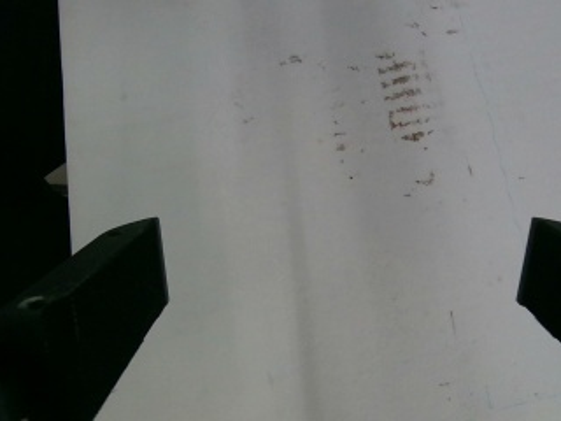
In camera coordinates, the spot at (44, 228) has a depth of 14.3 inches.
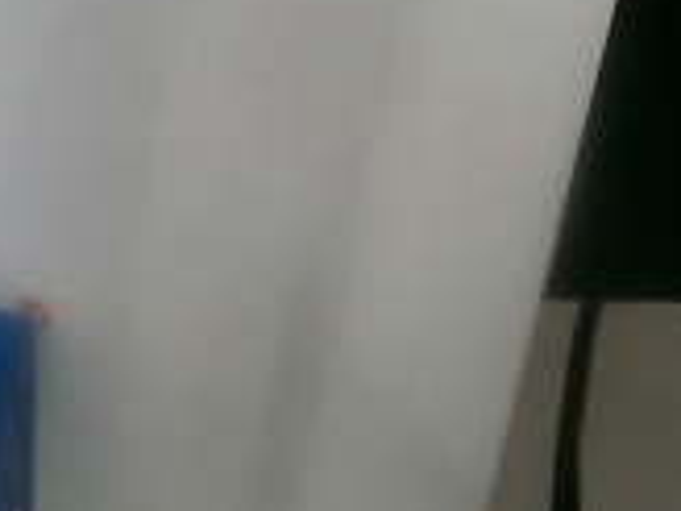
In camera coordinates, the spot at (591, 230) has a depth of 15.0 inches.
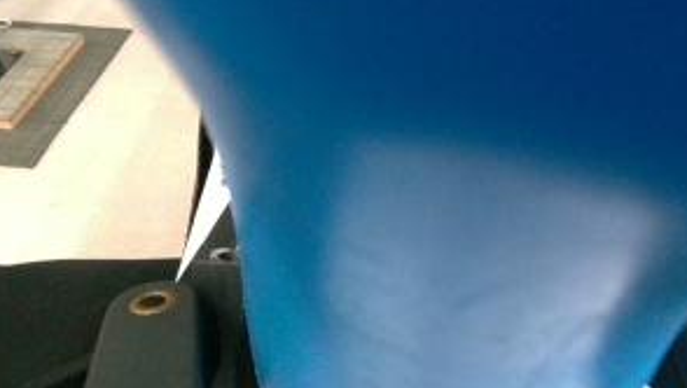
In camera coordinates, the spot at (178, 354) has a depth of 2.6 inches.
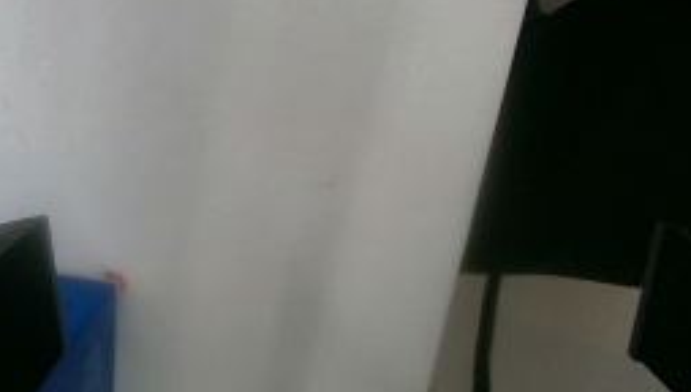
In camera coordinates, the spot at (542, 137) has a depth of 14.0 inches.
